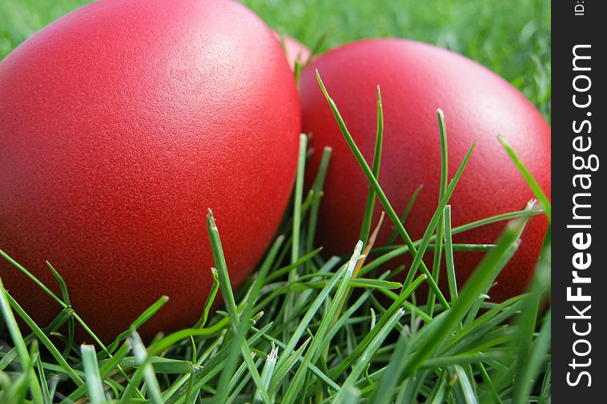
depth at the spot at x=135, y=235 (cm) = 13
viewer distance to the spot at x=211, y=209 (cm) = 13
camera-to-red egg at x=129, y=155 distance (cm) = 13
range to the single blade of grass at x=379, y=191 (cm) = 13
